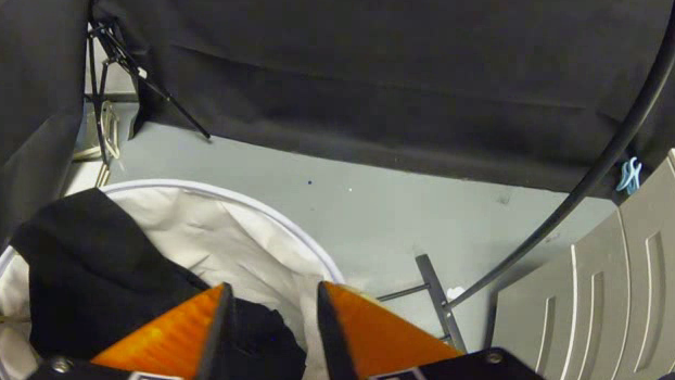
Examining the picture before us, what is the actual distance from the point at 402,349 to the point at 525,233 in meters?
0.986

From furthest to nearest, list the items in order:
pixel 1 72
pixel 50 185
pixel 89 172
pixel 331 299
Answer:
pixel 89 172 → pixel 50 185 → pixel 1 72 → pixel 331 299

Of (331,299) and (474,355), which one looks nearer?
(474,355)

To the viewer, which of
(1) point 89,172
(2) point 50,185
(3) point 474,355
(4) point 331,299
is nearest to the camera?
(3) point 474,355

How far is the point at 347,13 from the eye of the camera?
670mm

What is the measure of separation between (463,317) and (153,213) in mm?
733

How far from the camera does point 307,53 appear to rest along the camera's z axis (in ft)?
2.589

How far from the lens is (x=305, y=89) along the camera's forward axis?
2.961 feet

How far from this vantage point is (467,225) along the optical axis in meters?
0.944

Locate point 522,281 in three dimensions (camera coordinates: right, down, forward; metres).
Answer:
(0.382, 0.224, 0.617)

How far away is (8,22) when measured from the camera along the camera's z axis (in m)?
0.473

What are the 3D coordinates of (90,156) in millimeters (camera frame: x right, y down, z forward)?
(-889, -104, 1030)

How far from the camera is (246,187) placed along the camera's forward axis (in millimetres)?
1014

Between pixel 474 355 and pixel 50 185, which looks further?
pixel 50 185

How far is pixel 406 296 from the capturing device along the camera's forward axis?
0.819 meters

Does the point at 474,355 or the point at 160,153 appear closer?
the point at 474,355

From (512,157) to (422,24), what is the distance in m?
0.572

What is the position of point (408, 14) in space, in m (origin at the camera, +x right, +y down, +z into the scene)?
(0.171, -0.413, 0.651)

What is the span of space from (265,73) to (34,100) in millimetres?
692

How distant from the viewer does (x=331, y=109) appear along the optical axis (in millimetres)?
956

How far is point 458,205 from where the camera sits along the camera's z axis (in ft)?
3.219

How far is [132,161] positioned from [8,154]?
46.2cm

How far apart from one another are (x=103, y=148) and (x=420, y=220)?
1.035 meters
